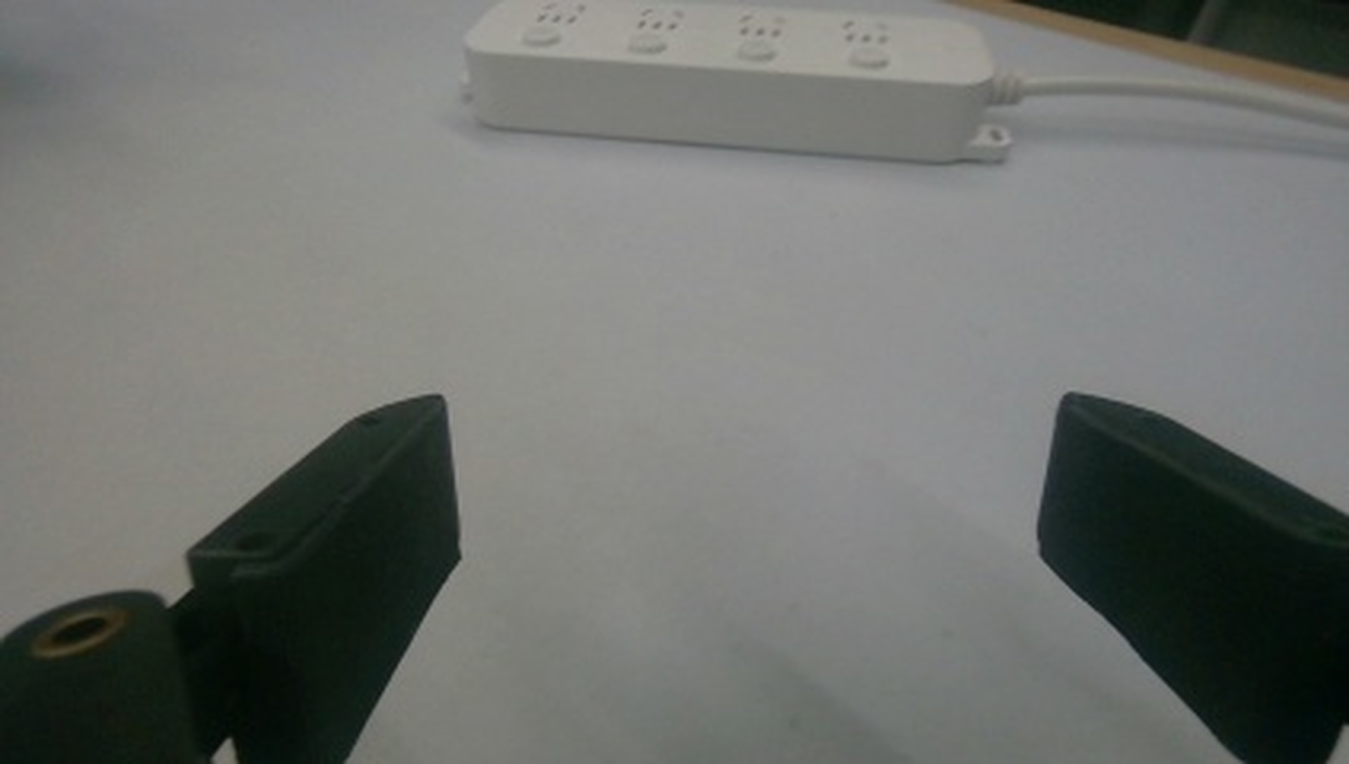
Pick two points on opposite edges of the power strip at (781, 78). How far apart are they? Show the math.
Physical size ≈ 19.2 cm
Edges: (468, 55), (988, 94)
Size in the image = √((988 − 468)² + (94 − 55)²) = 521 px
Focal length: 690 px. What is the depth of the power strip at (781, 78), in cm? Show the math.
Depth = focal length × physical size / size in the image = 690 × 19.2 / 521 = 25.4 cm
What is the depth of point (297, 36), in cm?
35.1
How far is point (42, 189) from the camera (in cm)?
24.5
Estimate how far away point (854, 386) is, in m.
0.184
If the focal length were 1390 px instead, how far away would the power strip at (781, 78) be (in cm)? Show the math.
Depth = focal length × physical size / size in the image = 1390 × 19.2 / 521 = 51.2 cm
